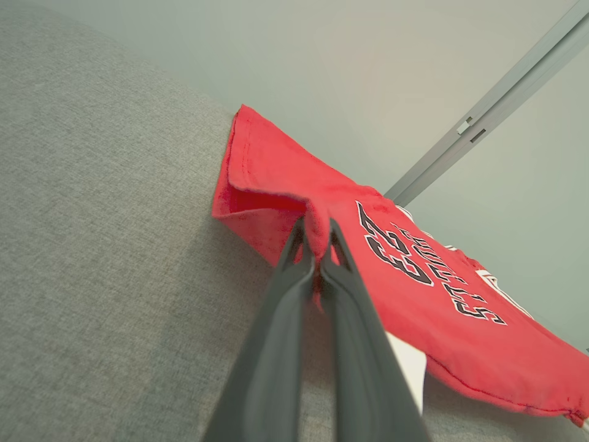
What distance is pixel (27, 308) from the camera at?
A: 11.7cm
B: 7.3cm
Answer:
A
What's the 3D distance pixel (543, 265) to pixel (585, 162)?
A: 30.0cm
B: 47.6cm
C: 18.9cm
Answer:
A
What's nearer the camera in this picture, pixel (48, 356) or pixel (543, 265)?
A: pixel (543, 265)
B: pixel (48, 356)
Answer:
B
